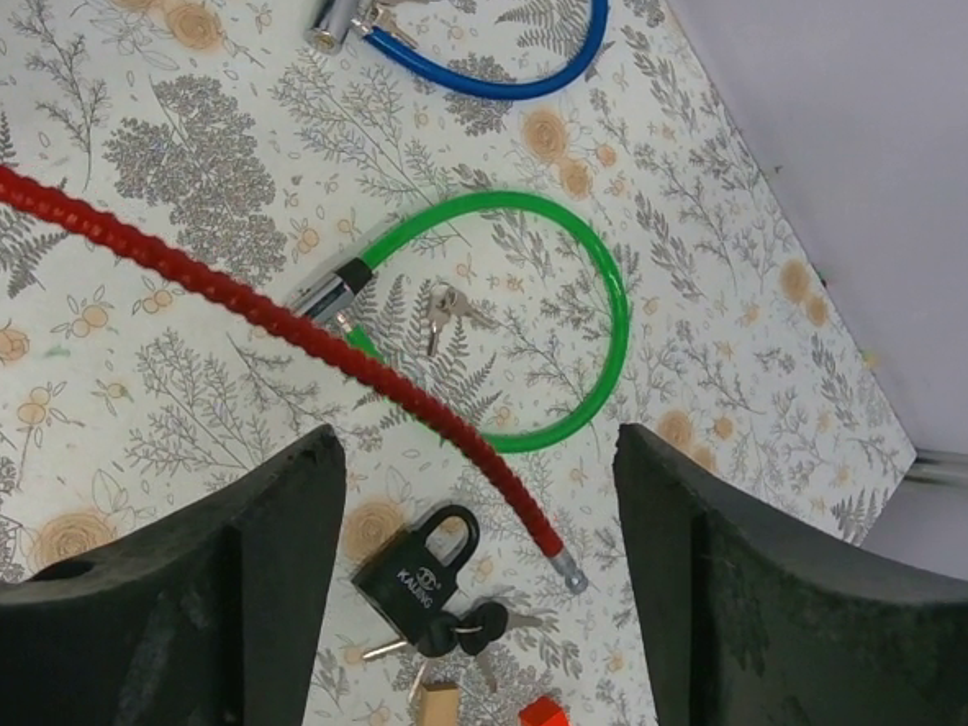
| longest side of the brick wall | Brick wall not visible. |
| the black padlock tip-to-tip length | 88 mm. |
